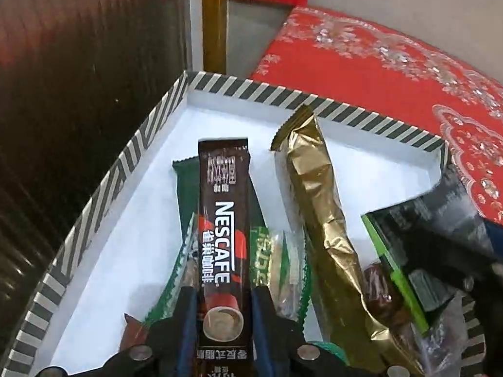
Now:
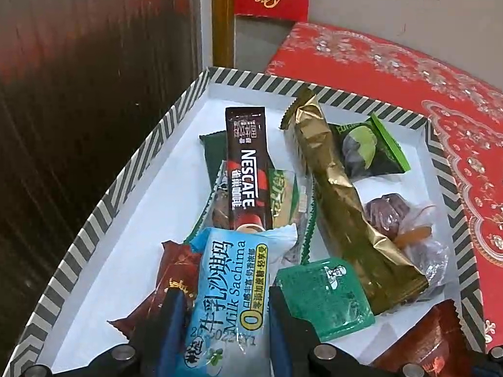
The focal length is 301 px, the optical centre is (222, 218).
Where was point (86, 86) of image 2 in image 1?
[56, 89]
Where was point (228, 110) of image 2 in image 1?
[202, 142]
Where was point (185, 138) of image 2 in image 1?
[157, 162]
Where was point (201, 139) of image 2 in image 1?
[175, 166]
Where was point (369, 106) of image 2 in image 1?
[378, 124]
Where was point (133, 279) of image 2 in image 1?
[95, 353]
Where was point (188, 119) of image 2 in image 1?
[161, 138]
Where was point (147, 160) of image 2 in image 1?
[105, 205]
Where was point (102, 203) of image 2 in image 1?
[48, 279]
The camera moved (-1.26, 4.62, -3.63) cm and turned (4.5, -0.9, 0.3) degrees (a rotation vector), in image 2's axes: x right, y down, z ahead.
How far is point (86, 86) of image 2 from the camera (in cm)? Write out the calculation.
In image 1: (56, 89)
Lens distortion: too large to triangulate
Estimated depth ~ 34.2 cm
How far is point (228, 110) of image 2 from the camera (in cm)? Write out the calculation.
In image 1: (202, 142)
Lens distortion: too large to triangulate
Estimated depth ~ 19.1 cm
